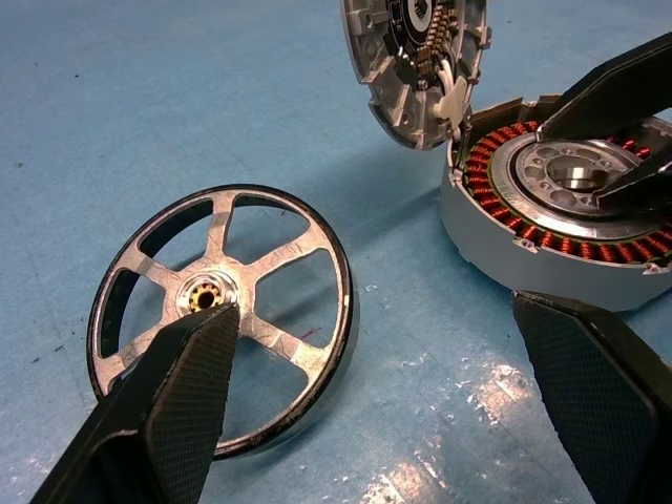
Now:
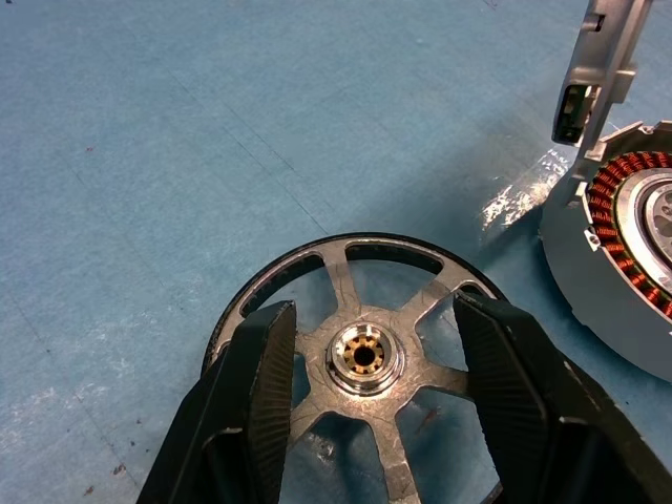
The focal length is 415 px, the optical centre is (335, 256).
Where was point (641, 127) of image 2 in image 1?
[523, 101]
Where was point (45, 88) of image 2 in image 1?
[84, 122]
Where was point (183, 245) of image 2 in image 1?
[147, 211]
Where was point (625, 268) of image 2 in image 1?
[489, 204]
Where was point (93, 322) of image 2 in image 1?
[71, 258]
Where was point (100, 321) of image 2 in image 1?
[76, 257]
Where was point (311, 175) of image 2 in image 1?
[256, 166]
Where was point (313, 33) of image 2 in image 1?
[284, 77]
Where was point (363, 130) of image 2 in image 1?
[306, 136]
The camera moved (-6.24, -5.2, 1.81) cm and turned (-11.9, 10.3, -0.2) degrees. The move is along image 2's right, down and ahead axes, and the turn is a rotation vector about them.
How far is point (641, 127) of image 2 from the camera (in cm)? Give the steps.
Same point in image 1: (523, 101)
Lens distortion: small
Without the rotation = (523, 101) rotated by (11.9, -10.3, 0.2) degrees = (454, 8)
Parallax in x = 454 - 641 = -187 px
Pixels from centre = 454 - 335 = 119 px
Depth = (focal length · move right - pixels from centre · move ahead) / parallax = (415 · (-6.24) - 119 · 1.81) / (-187) = (-2589.6 - 215.39) / (-187) = -2804.99 / (-187) = 15.0 cm
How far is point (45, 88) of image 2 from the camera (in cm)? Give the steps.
Same point in image 1: (84, 122)
Lens distortion: small
Without the rotation = (84, 122) rotated by (11.9, -10.3, 0.2) degrees = (-68, -13)
Parallax in x = -68 - 45 = -113 px
Pixels from centre = -68 - 335 = -403 px
Depth = (focal length · move right - pixels from centre · move ahead) / parallax = (415 · (-6.24) - (-403) · 1.81) / (-113) = (-2589.6 - (-729.43)) / (-113) = -1860.17 / (-113) = 16.5 cm
